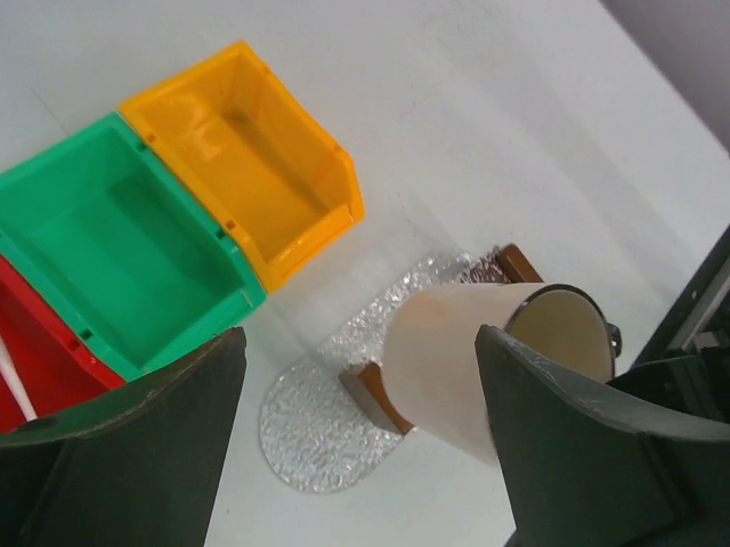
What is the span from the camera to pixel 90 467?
6.5 centimetres

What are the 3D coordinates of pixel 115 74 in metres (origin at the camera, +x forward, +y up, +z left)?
(0.421, 0.194, 0.242)

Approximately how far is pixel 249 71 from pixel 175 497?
37.4 cm

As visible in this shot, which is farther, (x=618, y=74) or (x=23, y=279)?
(x=618, y=74)

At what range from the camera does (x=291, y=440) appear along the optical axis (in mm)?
399

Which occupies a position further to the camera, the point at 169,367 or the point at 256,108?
the point at 256,108

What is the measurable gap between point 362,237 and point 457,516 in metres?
0.289

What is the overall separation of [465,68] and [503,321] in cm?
45.4

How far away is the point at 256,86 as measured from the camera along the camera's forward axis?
1.293ft

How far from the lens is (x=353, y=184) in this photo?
1.308 ft

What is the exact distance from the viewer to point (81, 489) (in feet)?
0.207

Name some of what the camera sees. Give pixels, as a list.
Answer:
- red bin (46,341)

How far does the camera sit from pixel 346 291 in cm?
44.2

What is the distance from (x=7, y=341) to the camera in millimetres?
350

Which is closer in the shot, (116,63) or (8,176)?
(8,176)

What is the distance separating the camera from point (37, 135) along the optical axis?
0.390 m

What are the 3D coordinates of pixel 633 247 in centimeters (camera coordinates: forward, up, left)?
(56.1, 3.7, -33.6)

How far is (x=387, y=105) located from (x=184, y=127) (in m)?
0.218
